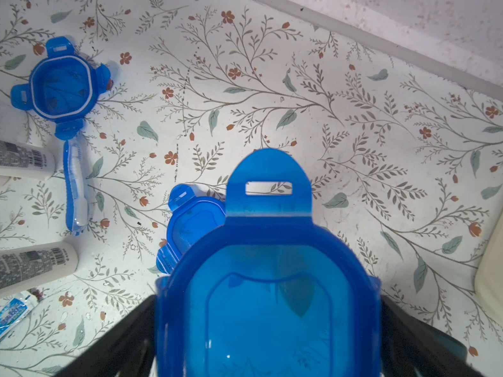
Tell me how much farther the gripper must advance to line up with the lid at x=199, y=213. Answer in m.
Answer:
0.16
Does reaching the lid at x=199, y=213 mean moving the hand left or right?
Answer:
left
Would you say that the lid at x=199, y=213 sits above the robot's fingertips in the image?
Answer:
yes
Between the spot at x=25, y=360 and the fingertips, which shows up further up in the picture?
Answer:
the fingertips
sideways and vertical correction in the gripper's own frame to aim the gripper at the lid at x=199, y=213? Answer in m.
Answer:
0.09 to the left, then 0.06 down
